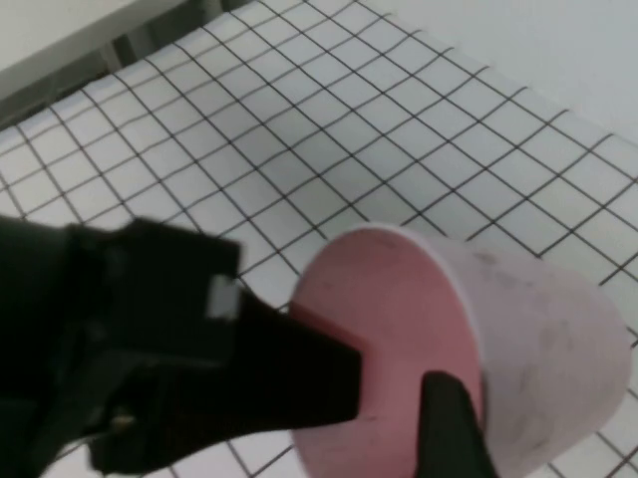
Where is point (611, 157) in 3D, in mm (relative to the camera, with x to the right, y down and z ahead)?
(265, -77, 533)

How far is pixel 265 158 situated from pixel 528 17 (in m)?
0.26

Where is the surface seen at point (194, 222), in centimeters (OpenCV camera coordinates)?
(-10.3, -2.0, 53.4)

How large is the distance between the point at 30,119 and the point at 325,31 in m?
0.33

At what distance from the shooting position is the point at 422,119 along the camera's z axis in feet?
1.90

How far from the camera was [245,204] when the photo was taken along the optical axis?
53.9 centimetres

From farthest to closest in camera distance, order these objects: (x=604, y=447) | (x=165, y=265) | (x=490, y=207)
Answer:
(x=490, y=207), (x=604, y=447), (x=165, y=265)

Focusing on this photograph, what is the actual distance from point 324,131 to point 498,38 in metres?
0.18

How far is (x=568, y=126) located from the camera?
555mm

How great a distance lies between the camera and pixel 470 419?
9.4 centimetres

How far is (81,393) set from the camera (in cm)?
11.4

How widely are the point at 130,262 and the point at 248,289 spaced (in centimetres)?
37.4

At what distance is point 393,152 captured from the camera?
0.56 metres

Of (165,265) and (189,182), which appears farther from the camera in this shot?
(189,182)

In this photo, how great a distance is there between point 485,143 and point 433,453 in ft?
1.67

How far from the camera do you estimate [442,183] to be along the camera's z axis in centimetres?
53.3

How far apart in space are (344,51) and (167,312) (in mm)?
569

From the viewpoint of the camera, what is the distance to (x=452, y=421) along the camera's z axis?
92mm

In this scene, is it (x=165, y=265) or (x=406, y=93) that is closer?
(x=165, y=265)

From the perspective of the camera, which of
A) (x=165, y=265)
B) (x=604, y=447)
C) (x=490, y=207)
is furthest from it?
(x=490, y=207)

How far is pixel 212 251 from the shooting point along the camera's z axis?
132mm

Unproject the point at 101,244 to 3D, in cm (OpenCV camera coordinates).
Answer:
(-4.2, 0.0, 12.2)

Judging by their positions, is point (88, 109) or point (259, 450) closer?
point (259, 450)
